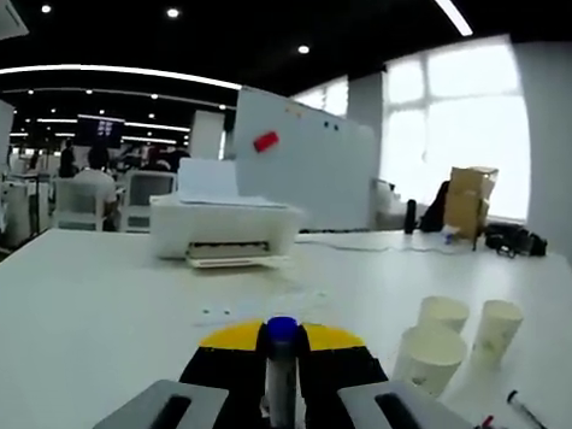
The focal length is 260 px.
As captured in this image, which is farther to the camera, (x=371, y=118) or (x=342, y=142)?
(x=371, y=118)

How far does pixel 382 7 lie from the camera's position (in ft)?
6.413

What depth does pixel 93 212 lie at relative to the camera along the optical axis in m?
1.761

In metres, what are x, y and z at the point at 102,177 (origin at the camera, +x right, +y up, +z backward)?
(-1.629, 0.315, -1.818)

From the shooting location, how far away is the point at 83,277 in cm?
37.9

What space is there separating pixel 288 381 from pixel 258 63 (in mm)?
4390

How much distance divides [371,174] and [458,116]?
4.941 feet

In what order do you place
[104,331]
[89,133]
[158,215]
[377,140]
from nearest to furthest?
1. [104,331]
2. [158,215]
3. [89,133]
4. [377,140]

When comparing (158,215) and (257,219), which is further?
(257,219)

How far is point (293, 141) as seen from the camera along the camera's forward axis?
1.133 metres

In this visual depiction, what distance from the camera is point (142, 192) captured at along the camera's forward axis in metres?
1.879

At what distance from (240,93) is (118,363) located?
1.024 metres

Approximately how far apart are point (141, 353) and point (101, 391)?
8.2 centimetres

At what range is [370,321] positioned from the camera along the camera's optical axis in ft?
1.286

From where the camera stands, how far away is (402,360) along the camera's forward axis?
182mm

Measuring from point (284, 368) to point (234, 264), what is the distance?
1.667 feet

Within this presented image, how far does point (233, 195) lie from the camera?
0.923m

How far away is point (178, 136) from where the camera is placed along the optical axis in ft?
15.837

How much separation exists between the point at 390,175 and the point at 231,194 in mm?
2426

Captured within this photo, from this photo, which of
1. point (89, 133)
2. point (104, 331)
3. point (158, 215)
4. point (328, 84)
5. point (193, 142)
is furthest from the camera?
point (193, 142)

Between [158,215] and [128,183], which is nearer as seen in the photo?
[158,215]

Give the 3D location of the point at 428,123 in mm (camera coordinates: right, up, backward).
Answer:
(1545, 961, -2306)

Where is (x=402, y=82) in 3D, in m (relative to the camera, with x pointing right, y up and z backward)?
(1.435, 1.576, -2.542)
